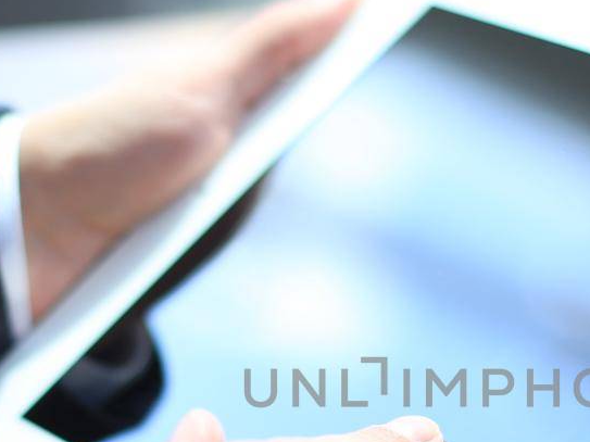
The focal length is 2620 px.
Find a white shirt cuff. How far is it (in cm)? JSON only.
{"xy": [9, 222], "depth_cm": 65.2}
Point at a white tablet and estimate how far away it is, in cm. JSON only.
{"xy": [560, 332], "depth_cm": 58.0}
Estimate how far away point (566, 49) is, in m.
0.633
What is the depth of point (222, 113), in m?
0.689
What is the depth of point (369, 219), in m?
0.629
